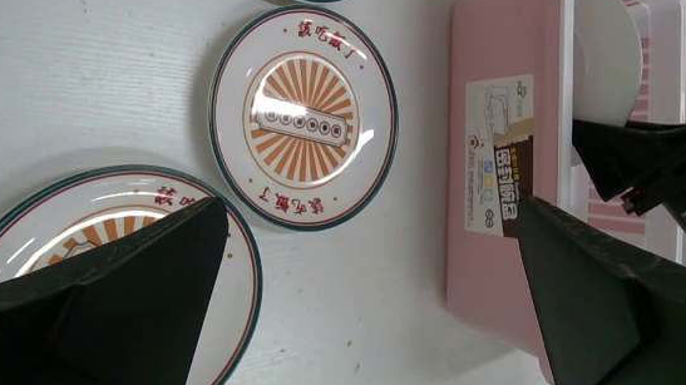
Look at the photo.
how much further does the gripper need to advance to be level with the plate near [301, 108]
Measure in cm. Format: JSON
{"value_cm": 19.5}
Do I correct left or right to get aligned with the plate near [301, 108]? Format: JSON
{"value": "left"}
